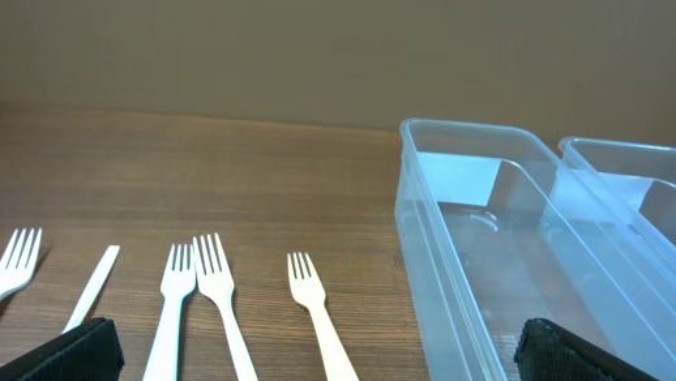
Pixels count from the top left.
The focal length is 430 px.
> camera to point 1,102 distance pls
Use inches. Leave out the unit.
22.9
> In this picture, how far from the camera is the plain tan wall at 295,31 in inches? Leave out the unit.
21.7
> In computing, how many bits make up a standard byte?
A standard byte is made up of eight bits.
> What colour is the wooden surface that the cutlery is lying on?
The wooden surface is brown.
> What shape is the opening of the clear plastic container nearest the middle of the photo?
It is roughly rectangular with rounded corners.
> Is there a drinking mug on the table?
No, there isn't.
